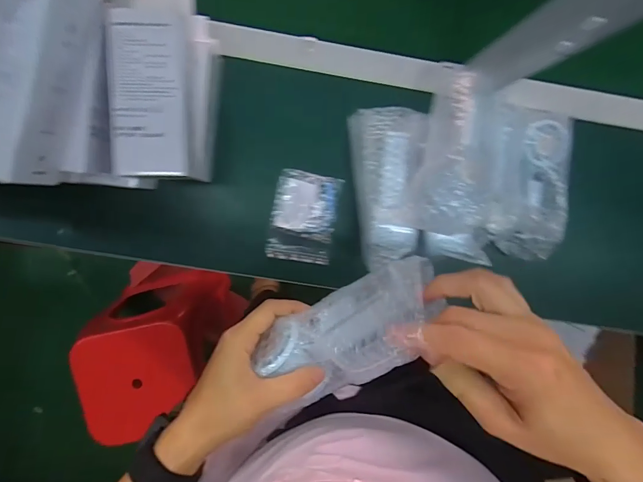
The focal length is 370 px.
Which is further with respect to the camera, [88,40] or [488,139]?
[488,139]

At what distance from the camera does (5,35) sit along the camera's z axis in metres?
0.273

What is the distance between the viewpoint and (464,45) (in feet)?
1.778

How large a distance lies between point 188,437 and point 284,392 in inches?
3.27

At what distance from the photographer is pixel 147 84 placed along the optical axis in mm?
357

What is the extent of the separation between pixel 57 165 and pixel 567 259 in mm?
974

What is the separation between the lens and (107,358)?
80.2cm

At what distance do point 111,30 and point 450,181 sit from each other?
39.3cm

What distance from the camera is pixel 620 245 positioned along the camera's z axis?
76.4cm

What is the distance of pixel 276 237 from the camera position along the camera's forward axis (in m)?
0.531

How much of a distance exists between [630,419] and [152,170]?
42.7 cm

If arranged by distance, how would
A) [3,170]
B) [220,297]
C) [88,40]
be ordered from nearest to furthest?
[3,170], [88,40], [220,297]

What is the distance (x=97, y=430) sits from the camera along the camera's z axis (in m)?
0.799

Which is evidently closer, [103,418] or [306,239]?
[306,239]

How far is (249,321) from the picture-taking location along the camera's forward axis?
32.0cm

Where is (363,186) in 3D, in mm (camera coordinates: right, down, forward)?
(53, -72, 497)

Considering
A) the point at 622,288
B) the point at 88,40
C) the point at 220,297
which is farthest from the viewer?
the point at 220,297

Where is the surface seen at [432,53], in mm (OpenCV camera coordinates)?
(164, -282, 573)

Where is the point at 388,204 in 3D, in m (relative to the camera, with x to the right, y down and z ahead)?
(0.083, -0.046, 0.483)

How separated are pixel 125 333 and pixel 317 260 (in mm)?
545

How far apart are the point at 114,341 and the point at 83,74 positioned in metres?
0.647

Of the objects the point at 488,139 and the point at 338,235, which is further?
the point at 338,235

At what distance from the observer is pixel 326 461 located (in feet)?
0.882
